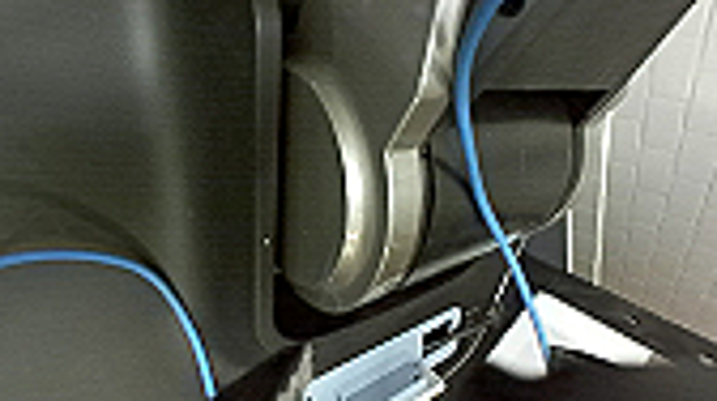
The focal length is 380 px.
<question>What's the range from the camera to the point at (552, 83)?
(A) 29.0 centimetres (B) 15.3 centimetres (C) 54.9 centimetres</question>
<answer>B</answer>
<question>What distance is the point at (416, 104) from the camera at?
(A) 21.5 centimetres (B) 11.8 centimetres</question>
<answer>B</answer>
<question>In terms of depth, which comes first from the camera: the point at (151, 236) or the point at (381, 351)?
(A) the point at (151, 236) (B) the point at (381, 351)</question>
<answer>A</answer>
<question>Which is further into the scene, the point at (471, 317) or the point at (317, 27)?
(A) the point at (317, 27) (B) the point at (471, 317)</question>
<answer>B</answer>
<question>In this picture, how far from the camera is the point at (356, 343)?
(A) 28.3 centimetres (B) 15.4 centimetres</question>
<answer>A</answer>
<question>Estimate the distance that separates the point at (151, 236) and the point at (471, 317).
(A) 17.4 centimetres (B) 98.1 centimetres (C) 30.9 centimetres (D) 55.1 centimetres</question>
<answer>C</answer>
